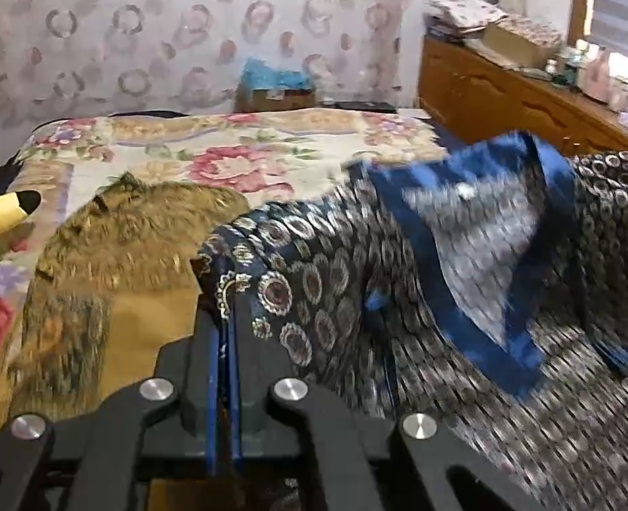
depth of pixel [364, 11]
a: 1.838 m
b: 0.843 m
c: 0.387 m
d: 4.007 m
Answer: a: 1.838 m
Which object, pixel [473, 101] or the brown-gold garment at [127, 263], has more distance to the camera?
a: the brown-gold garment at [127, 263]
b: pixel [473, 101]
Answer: b: pixel [473, 101]
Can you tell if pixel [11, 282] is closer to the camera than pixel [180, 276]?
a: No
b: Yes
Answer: a: No
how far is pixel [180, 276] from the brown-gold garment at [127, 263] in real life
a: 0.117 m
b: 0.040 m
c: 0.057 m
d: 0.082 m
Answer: b: 0.040 m
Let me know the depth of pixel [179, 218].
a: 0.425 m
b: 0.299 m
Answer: b: 0.299 m
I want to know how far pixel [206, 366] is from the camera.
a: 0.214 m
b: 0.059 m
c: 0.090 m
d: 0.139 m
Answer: c: 0.090 m
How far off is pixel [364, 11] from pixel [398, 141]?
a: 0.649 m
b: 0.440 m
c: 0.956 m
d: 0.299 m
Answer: c: 0.956 m
